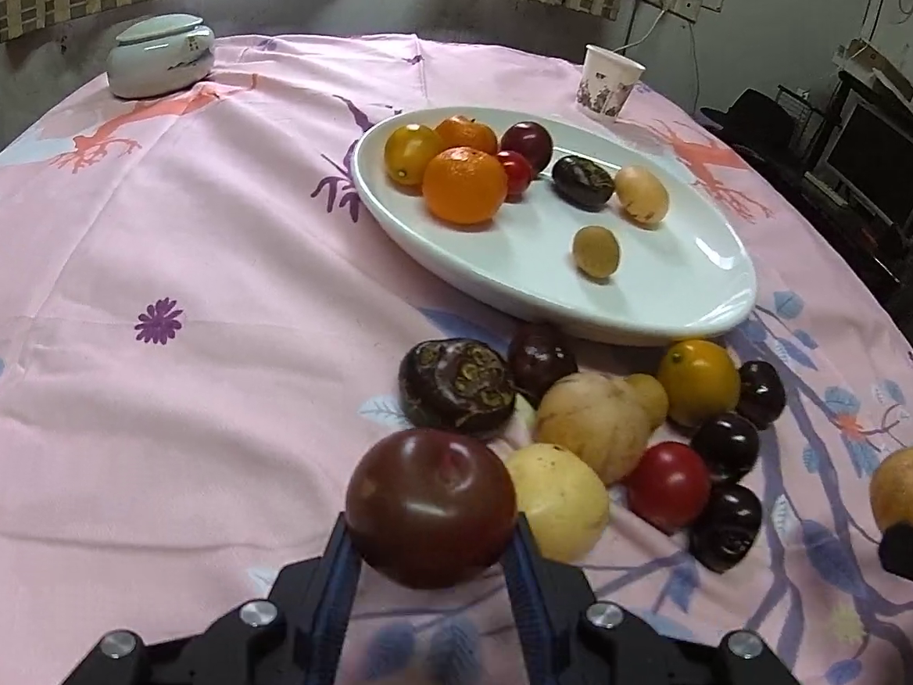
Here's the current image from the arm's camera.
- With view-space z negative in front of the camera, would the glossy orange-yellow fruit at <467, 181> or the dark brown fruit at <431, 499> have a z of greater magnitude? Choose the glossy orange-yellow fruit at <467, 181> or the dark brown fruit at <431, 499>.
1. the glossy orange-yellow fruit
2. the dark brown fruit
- 1
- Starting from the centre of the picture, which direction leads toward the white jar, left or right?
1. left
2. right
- 1
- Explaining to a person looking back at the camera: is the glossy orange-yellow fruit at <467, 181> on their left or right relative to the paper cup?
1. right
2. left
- 1
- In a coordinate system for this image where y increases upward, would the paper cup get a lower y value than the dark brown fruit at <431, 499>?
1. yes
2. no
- 2
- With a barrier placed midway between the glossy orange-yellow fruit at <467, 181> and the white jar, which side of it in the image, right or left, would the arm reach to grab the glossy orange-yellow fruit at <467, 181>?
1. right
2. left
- 1
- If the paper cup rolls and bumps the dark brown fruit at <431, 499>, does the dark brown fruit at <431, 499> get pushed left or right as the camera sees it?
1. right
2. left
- 2
